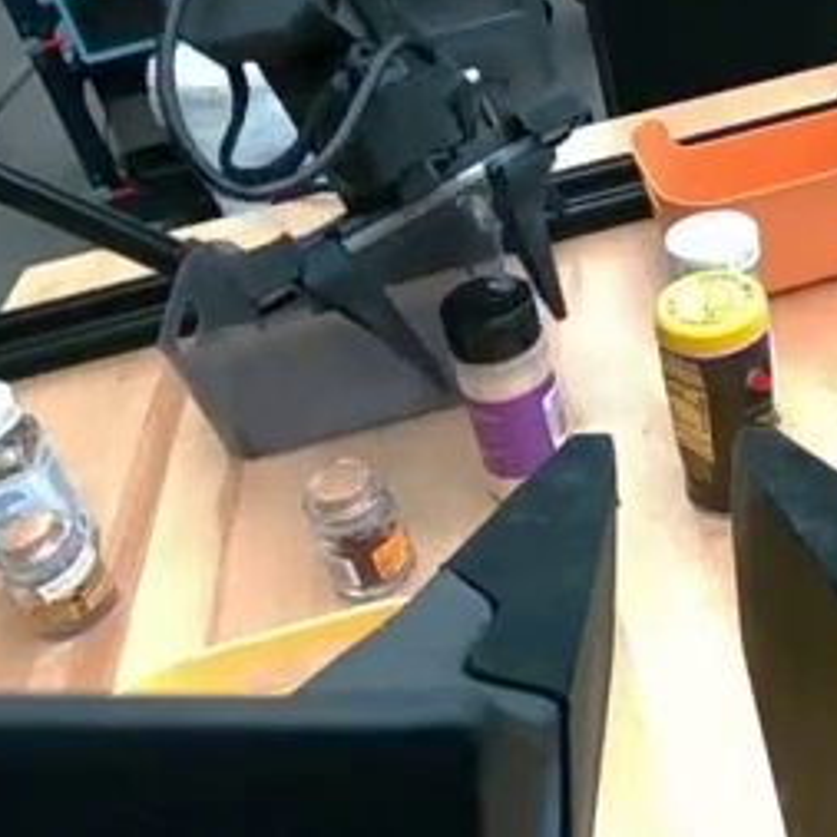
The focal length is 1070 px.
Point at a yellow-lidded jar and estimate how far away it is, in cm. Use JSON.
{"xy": [712, 302], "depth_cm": 45.9}
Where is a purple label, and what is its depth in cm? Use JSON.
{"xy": [521, 428], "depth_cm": 49.8}
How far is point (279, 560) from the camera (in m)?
0.535
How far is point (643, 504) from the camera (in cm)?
51.7
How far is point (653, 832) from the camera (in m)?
0.378
